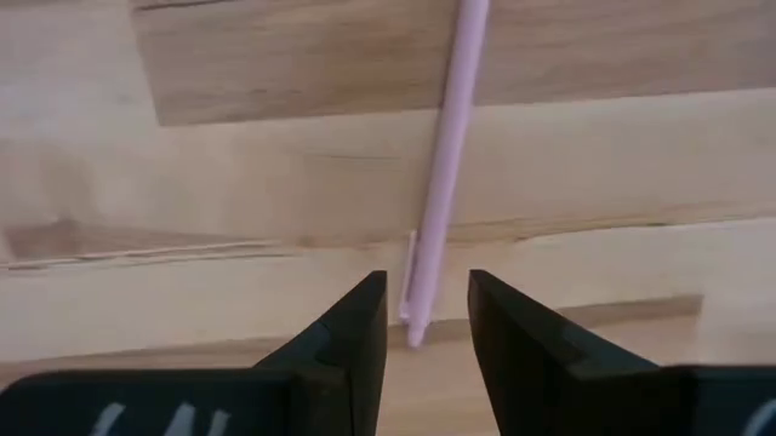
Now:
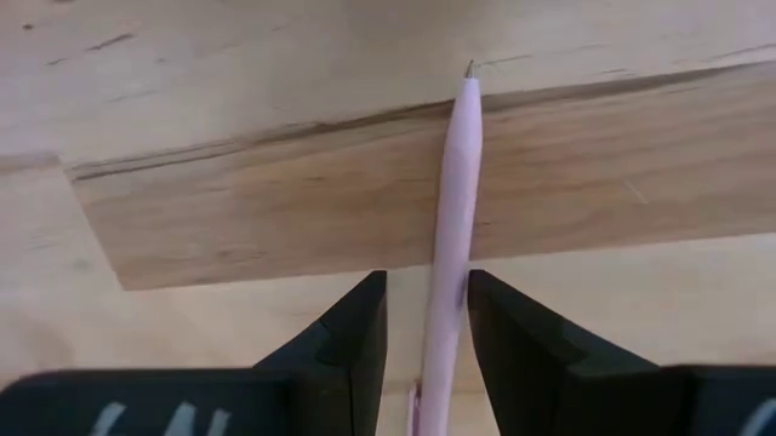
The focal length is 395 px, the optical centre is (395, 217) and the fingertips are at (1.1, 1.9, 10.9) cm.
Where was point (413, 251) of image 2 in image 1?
[424, 94]
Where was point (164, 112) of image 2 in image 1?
out of view
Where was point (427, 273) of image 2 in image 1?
[434, 116]
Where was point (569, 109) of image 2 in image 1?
out of view
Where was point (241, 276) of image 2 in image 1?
[270, 114]
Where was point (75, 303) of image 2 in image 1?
[110, 140]
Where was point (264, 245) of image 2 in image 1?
[294, 84]
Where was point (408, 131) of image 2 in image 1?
out of view
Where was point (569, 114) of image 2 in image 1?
out of view
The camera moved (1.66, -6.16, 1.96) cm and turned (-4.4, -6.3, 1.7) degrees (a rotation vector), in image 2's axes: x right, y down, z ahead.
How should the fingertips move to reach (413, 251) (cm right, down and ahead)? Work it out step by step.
Same point in image 1: (424, 94)
Lens distortion: small
Without the rotation = (424, 94) rotated by (4.4, 6.3, -1.7) degrees = (465, 56)
Parallax in y = 56 − 251 = -195 px
Pixels from centre = 56 − 217 = -161 px
Depth = (focal length × move down − pixels from centre × move ahead) ÷ parallax = (395 × (-6.16) − (-161) × 1.96) ÷ (-195) = (-2433.2 − (-315.56)) ÷ (-195) = -2117.64 ÷ (-195) = 10.9 cm
Right of the camera = (x − centre x) × depth ÷ focal length = (413 − 395) × 10.9 ÷ 395 = 0.5 cm
Down from the camera = (y − centre y) × depth ÷ focal length = (251 − 217) × 10.9 ÷ 395 = 0.9 cm
Offset = (right, down, depth) − fingertips = (0.5, 0.9, 10.9) − (1.1, 1.9, 10.9) = (-0.6, -1.0, 0.0) cm
Is that point where the fingertips would close? yes
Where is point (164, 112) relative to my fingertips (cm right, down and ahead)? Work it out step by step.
Same point in image 1: out of view, so can't triangulate
Depth ≈ 9.6 cm
Right of the camera = (x − centre x) × depth ÷ focal length = (164 − 395) × 9.6 ÷ 395 = -5.6 cm
Down from the camera = (y − centre y) × depth ÷ focal length = (112 − 217) × 9.6 ÷ 395 = -2.6 cm
Offset = (right, down, depth) − fingertips = (-5.6, -2.6, 9.6) − (1.1, 1.9, 10.9) = (-6.7, -4.5, -1.3) cm
Is that point where the fingertips would close? no
